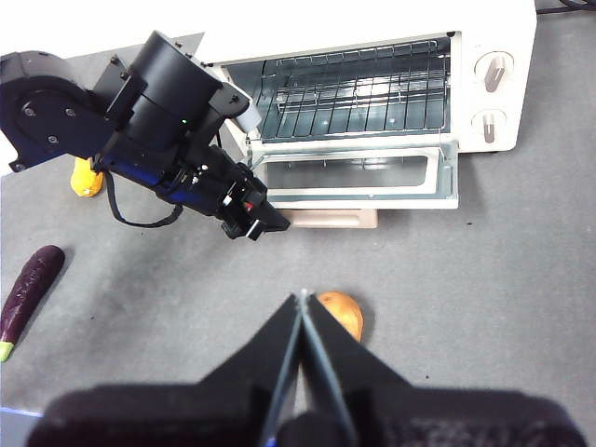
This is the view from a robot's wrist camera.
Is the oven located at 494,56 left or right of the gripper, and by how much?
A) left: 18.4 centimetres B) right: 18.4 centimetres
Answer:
B)
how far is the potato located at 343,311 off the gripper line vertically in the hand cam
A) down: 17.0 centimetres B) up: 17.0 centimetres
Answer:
A)
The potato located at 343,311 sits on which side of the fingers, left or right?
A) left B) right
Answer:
B)
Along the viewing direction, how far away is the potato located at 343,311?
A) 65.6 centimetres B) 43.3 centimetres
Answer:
B)
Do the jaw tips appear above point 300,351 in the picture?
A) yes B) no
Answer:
A)
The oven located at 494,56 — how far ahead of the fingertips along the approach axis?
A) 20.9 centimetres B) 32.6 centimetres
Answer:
B)
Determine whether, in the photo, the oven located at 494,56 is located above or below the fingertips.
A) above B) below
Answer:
A)
